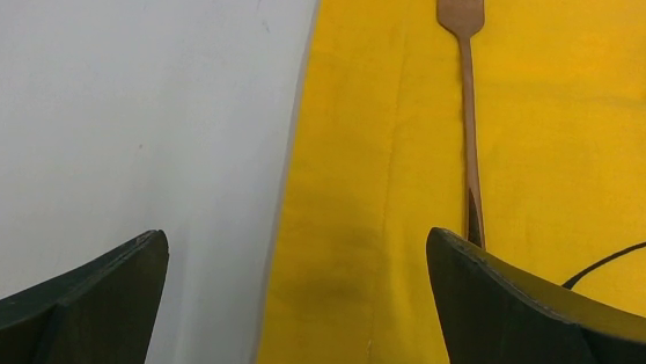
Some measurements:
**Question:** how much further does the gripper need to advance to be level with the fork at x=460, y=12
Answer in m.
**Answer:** Around 0.131 meters forward.

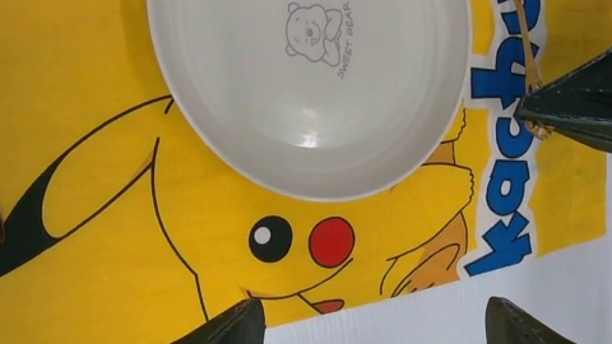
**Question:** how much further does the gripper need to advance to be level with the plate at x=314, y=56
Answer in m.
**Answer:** Around 0.200 meters forward.

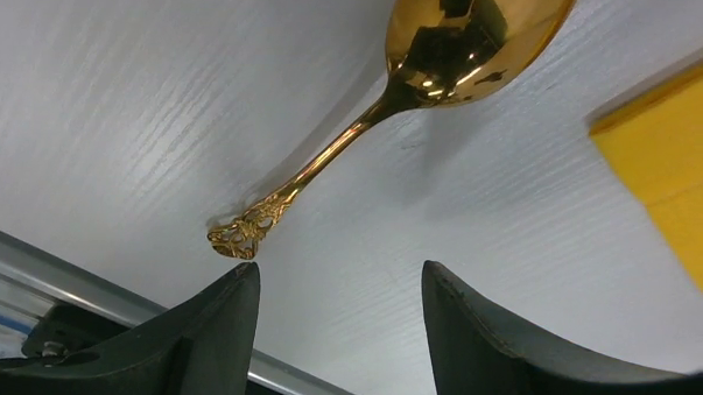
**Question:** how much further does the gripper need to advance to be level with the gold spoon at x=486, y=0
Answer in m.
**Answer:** Around 0.018 meters forward.

